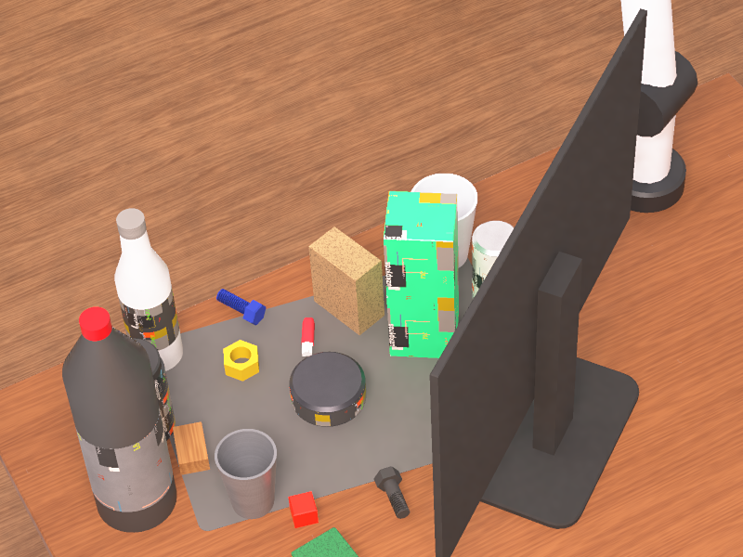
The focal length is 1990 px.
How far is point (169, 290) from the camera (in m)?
2.19
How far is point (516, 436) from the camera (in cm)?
218.3
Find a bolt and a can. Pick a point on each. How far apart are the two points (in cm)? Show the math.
Bolt: at (393, 490), depth ≈ 213.2 cm
Can: at (328, 389), depth ≈ 220.4 cm
Difference across the image ≈ 12.6 cm
Depth difference = 220.4 - 213.2 = 7.2 cm
Straight-line distance = √(difference across the image² + depth difference²) = √(12.6² + 7.2²) = 14.5 cm
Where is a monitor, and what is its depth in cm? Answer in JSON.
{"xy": [540, 334], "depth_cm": 201.8}
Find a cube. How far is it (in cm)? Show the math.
Location: (303, 510)
Opposite edges: (299, 494), (306, 524)
Apparent size = √((306 - 299)² + (524 - 494)²) = 31 px
True size ≈ 3.4 cm
Depth = focal length × true size / apparent size = 1990 × 3.4 / 31 = 218.3 cm
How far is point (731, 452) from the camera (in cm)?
217.0
